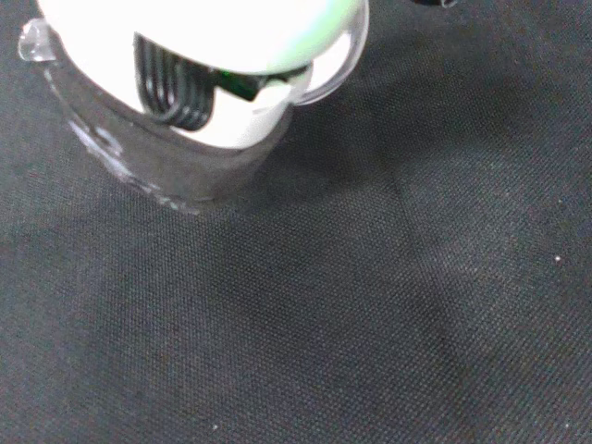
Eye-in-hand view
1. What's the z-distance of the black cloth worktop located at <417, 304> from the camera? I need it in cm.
11.7 cm
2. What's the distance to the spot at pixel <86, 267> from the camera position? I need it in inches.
5.1 in
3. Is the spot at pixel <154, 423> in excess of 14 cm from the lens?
no
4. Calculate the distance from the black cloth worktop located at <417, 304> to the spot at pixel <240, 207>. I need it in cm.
4.7 cm
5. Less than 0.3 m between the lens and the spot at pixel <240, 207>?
yes
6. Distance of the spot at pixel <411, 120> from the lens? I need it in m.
0.143 m
